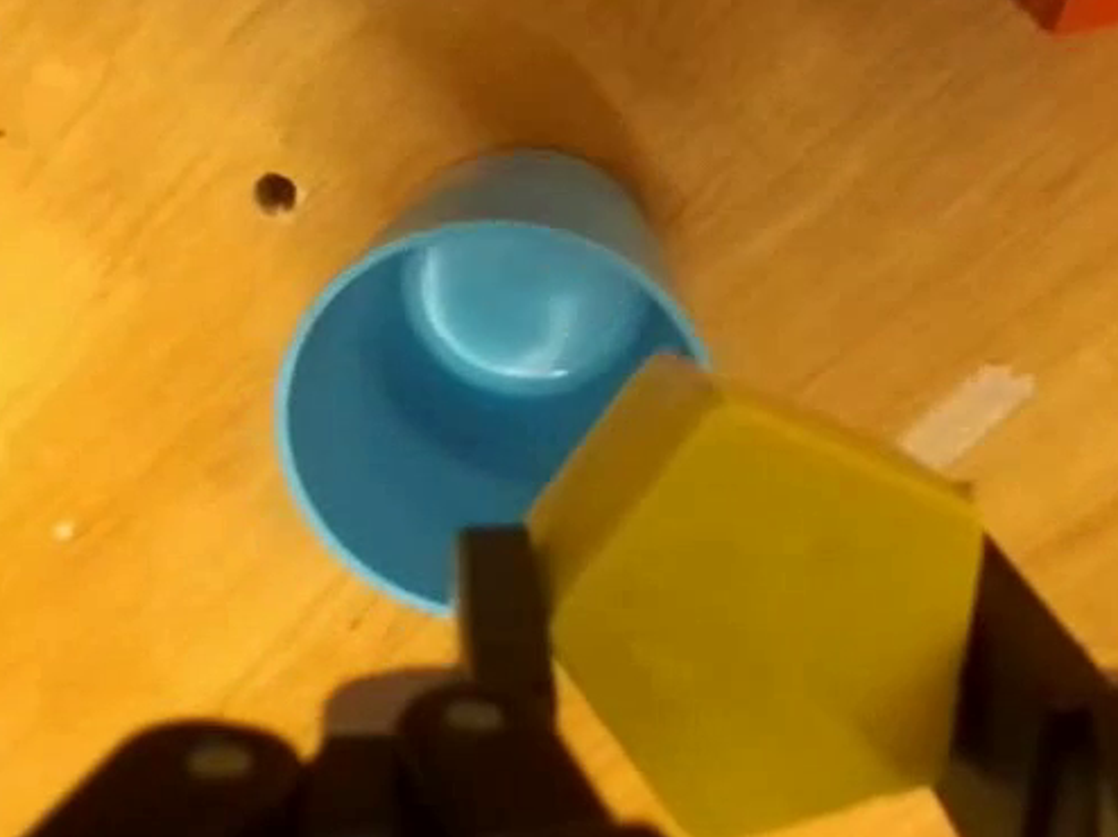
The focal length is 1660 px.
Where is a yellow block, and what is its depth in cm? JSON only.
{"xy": [759, 548], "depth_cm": 15.1}
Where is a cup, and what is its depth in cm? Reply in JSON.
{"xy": [476, 338], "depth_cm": 36.7}
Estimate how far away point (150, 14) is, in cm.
36.2
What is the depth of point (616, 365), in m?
0.359
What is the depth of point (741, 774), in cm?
15.5
